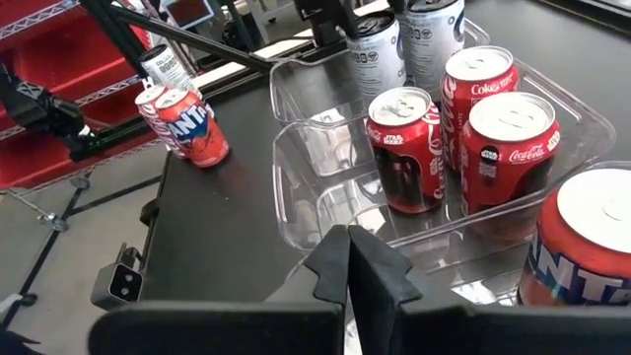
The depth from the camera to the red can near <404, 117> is 269 mm.
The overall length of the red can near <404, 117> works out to 128 mm.
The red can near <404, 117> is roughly 59 mm across.
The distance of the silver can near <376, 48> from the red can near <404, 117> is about 101 mm.
